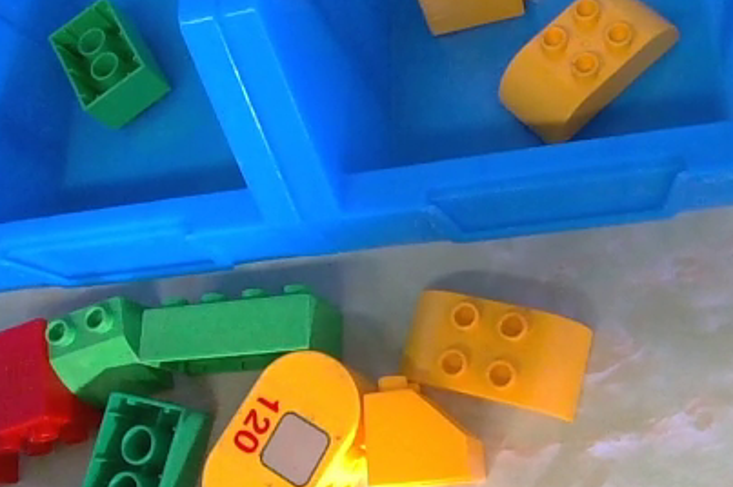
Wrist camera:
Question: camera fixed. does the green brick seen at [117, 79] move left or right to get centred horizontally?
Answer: right

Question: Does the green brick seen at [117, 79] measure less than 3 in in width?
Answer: Yes.

